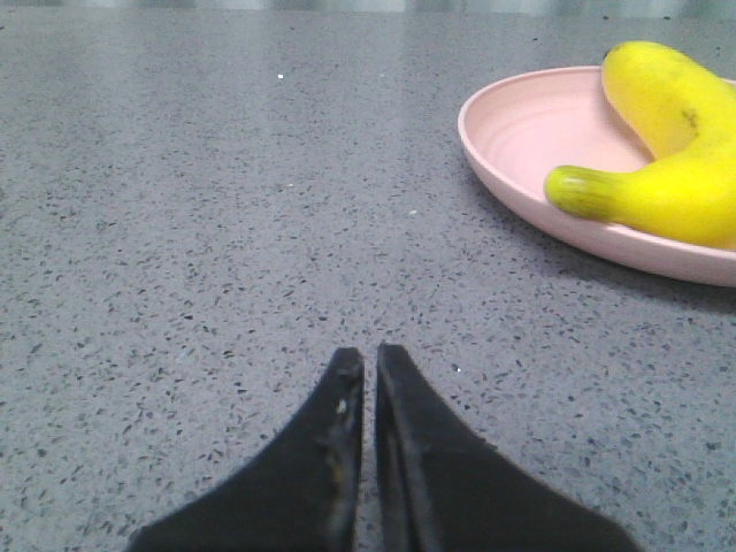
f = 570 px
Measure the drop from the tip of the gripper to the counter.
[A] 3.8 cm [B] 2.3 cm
[A] 3.8 cm
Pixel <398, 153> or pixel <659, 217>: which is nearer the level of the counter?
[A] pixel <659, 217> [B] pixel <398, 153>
[B] pixel <398, 153>
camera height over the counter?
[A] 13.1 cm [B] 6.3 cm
[A] 13.1 cm
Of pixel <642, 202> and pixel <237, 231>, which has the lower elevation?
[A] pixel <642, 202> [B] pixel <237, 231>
[B] pixel <237, 231>
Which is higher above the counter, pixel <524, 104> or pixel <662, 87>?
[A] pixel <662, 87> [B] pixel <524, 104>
[A] pixel <662, 87>
